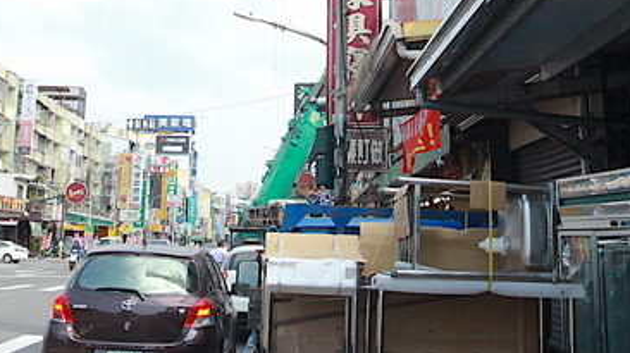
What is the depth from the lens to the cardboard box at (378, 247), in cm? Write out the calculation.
Edges: (377, 220), (377, 273)
Real size across the line of sight: about 36.4 cm
Size in the image = 273 - 220 = 53 px
Focal length: about 970 px
Distance = focal length * real size / size in the image = 970 * 36.4 / 53 = 666.2 cm
